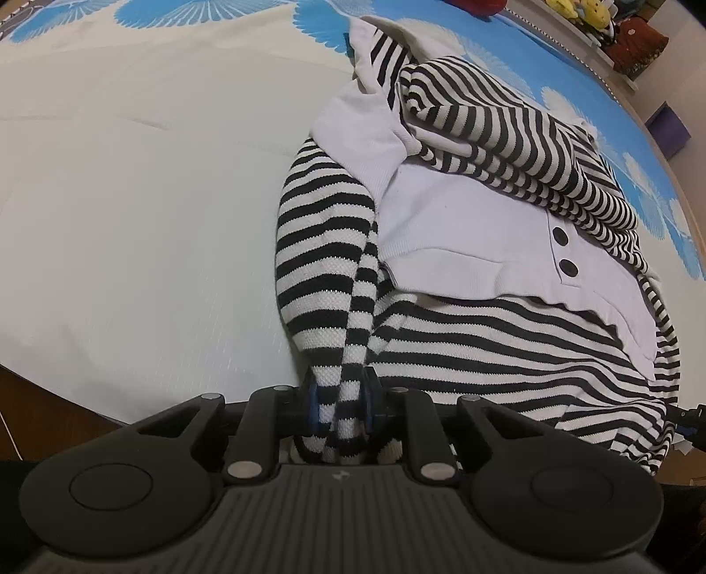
**Question:** what is distance of point <411, 334> to the camera
(Unit: mm)
**Answer:** 182

**Question:** distance camera point <128, 266>
(Unit: mm)
**Answer:** 158

**Question:** For the bed near <133, 199> and point <478, 163>, which is farther from the camera?
**Answer:** point <478, 163>

**Question:** Point <363, 139> or point <261, 325>: which one is farther away from the camera?
**Answer:** point <363, 139>

**Question:** What's the z-distance of the sleeve near <508, 133> from the camera, in mm?
**Answer:** 233

**Question:** At what distance from the camera does point <522, 308> appear, in mm?
**Answer:** 216

**Question:** What's the distance from my viewpoint to point <571, 288>, in mm?
**Answer:** 235

**Question:** how far between point <522, 308> and the sleeve near <508, 133>
(Unit: mm)
**Answer:** 151

